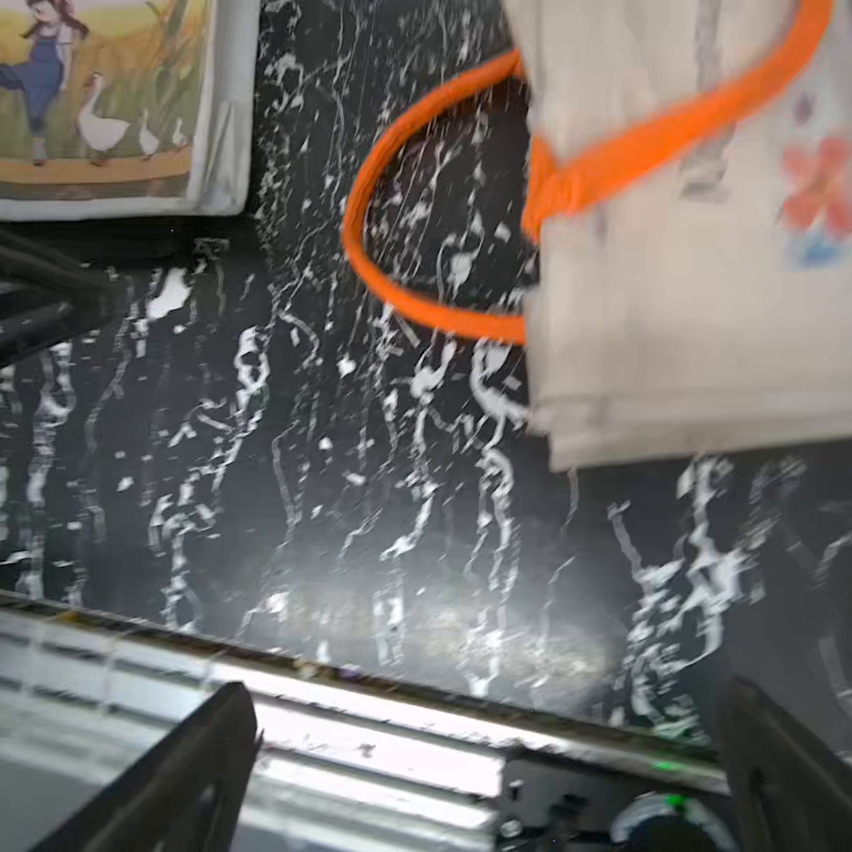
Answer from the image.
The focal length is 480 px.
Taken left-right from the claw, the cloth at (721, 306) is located 10 cm right.
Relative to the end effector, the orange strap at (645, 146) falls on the right.
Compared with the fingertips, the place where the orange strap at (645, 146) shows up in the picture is higher.
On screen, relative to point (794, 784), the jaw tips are higher.
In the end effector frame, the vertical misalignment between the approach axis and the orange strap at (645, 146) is 10 cm up.
